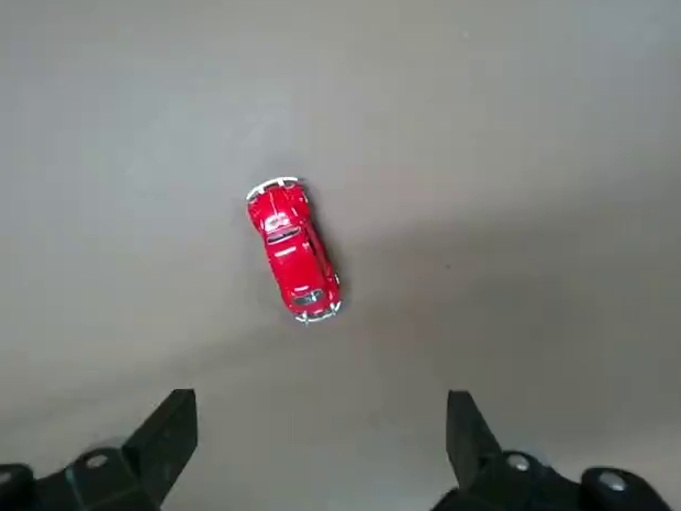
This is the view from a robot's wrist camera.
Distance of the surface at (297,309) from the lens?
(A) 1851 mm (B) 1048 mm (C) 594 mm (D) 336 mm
(D)

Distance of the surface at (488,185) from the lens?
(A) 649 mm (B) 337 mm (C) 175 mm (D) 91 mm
(B)

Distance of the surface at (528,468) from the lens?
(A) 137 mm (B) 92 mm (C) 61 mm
(B)

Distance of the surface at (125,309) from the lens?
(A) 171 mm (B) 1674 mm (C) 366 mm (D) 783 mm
(C)

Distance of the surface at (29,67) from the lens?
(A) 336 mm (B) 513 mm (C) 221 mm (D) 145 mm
(A)

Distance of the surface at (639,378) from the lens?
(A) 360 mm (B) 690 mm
(A)

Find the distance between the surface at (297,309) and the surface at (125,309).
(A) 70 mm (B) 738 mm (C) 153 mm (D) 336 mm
(C)

